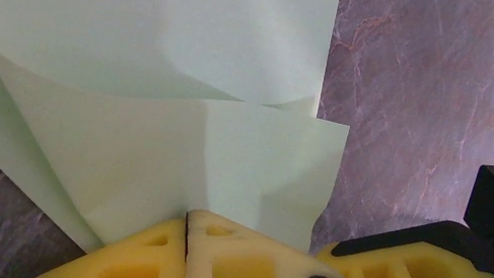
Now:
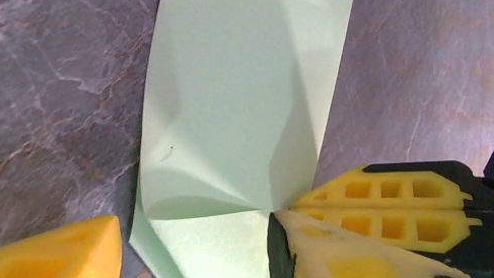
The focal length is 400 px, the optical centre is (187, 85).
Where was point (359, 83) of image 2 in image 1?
[411, 47]
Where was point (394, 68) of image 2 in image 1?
[451, 38]
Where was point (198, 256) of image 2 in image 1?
hidden
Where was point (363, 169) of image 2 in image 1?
moved
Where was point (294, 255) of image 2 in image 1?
on the gripper
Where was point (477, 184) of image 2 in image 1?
moved
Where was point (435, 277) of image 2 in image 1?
on the gripper
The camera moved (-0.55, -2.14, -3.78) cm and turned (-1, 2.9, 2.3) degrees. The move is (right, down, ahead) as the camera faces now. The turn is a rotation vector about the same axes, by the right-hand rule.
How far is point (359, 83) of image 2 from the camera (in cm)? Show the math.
Match in image 1: (411, 47)
Lens distortion: small
With the camera's turn undone = (411, 47) rotated by (1, -2.9, -2.3) degrees = (384, 33)
Disparity in y = 33 - 83 = -50 px
Pixels from centre = 33 - 85 = -52 px
Depth = (focal length * move down - pixels from centre * move ahead) / disparity = (400 * (-2.14) - (-52) * (-3.78)) / (-50) = (-856 - 196.56) / (-50) = -1052.56 / (-50) = 21.1 cm
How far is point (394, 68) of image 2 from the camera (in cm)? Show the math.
Match in image 1: (451, 38)
Lens distortion: small
With the camera's turn undone = (451, 38) rotated by (1, -2.9, -2.3) degrees = (421, 23)
Disparity in y = 23 - 68 = -45 px
Pixels from centre = 23 - 85 = -62 px
Depth = (focal length * move down - pixels from centre * move ahead) / disparity = (400 * (-2.14) - (-62) * (-3.78)) / (-45) = (-856 - 234.36) / (-45) = -1090.36 / (-45) = 24.2 cm
